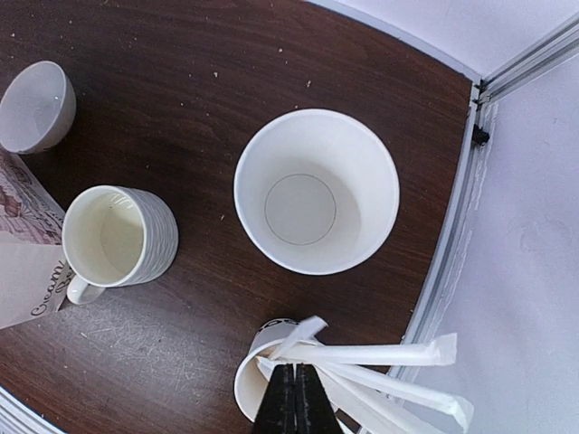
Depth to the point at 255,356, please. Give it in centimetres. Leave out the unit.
22.2
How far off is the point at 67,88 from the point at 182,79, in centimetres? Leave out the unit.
14.0
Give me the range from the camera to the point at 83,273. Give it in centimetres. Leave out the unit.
22.9
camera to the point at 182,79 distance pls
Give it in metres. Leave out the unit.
0.331
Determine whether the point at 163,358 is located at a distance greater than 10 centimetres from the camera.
yes
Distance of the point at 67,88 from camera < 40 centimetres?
yes
